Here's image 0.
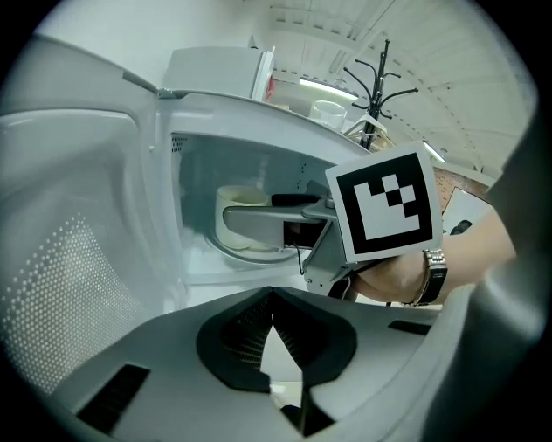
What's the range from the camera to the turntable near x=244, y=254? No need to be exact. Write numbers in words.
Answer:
Twenty-two centimetres.
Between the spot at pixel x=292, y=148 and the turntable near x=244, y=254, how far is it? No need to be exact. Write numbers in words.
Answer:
Eighteen centimetres.
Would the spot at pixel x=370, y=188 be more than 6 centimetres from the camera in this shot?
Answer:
Yes.
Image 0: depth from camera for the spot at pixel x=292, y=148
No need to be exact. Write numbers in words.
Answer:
Twelve centimetres.
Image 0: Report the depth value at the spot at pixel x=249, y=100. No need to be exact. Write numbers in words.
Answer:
Eight centimetres.
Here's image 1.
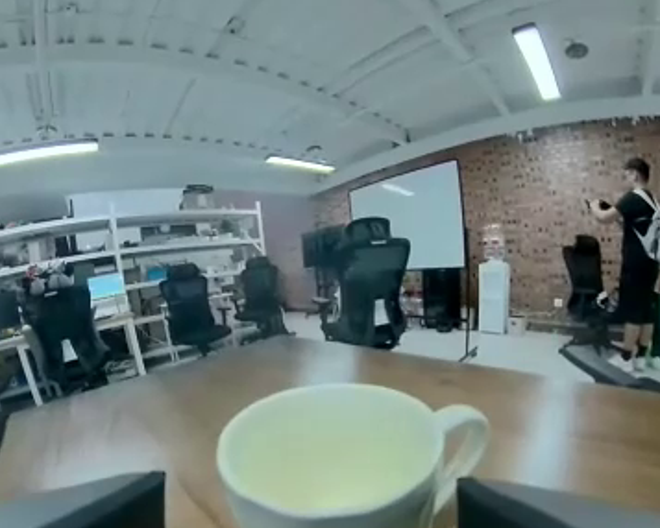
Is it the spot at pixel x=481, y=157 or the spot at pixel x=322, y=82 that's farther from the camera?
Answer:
The spot at pixel x=481, y=157.
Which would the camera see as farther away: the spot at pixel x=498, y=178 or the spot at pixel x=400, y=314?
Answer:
The spot at pixel x=498, y=178.
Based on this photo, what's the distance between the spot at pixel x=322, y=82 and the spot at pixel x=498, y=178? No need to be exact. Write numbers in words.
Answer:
Two hundred forty-seven centimetres.
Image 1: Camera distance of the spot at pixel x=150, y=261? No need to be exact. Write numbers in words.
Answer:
Three hundred thirty-five centimetres.
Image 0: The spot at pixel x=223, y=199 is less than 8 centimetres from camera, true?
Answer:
No.
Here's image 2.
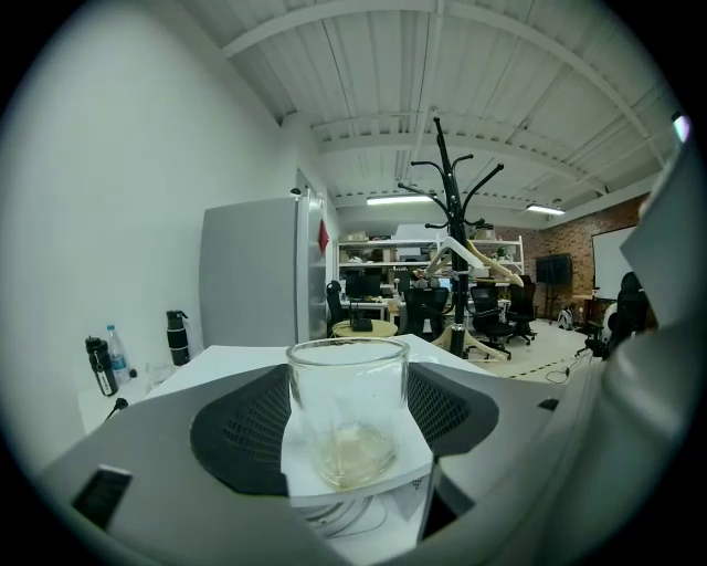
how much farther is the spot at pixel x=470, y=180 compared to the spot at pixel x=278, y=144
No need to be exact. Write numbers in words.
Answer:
One hundred seventeen centimetres.
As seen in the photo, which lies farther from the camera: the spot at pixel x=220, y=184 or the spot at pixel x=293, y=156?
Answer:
The spot at pixel x=293, y=156.
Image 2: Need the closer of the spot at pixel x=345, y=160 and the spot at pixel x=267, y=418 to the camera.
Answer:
The spot at pixel x=267, y=418.
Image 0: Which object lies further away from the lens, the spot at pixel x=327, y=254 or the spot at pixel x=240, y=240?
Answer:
The spot at pixel x=240, y=240.
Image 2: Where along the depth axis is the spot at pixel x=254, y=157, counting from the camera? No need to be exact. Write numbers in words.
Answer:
One hundred two centimetres.
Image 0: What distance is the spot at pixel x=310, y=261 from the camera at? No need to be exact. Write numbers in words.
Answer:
Twelve centimetres.
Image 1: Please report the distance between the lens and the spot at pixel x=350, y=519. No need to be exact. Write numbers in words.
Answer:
Five centimetres.
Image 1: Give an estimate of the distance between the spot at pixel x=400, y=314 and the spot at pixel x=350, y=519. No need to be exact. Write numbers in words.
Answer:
One hundred seventy-eight centimetres.
